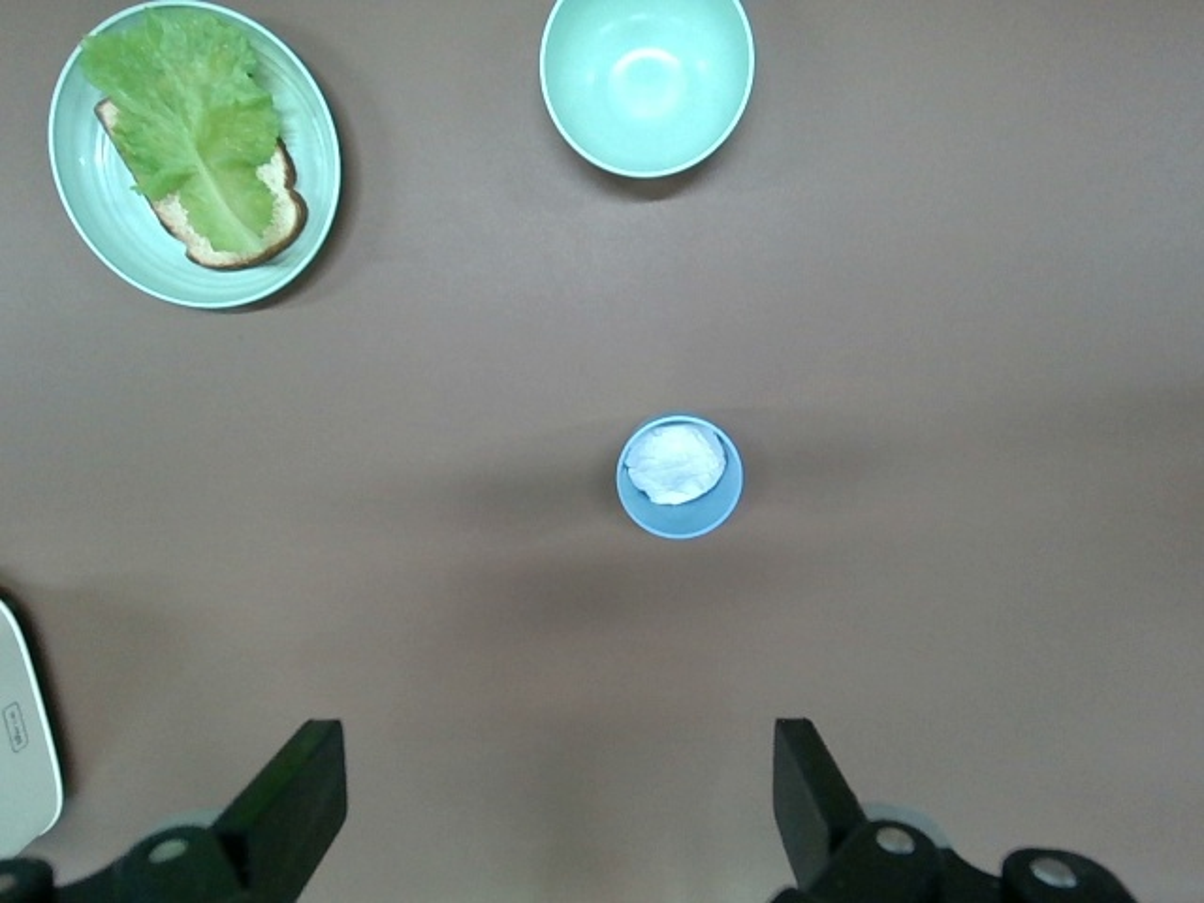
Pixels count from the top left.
**Please tell me the depth of the medium blue cup at pixel (670, 522) as seen from the camera.**
In camera coordinates, the medium blue cup at pixel (670, 522) has a depth of 55 cm.

**Width of the medium blue cup at pixel (670, 522) please.**
The true width of the medium blue cup at pixel (670, 522) is 9 cm.

